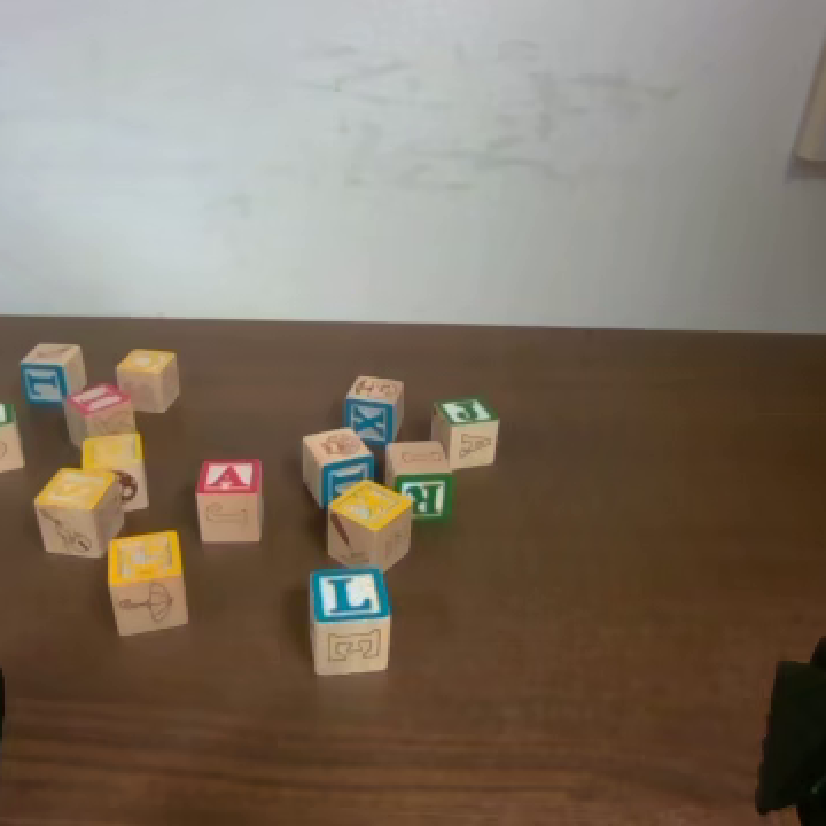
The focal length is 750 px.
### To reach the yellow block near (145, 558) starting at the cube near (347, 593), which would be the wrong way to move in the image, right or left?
right

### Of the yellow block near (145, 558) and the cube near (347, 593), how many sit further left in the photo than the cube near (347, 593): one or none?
one

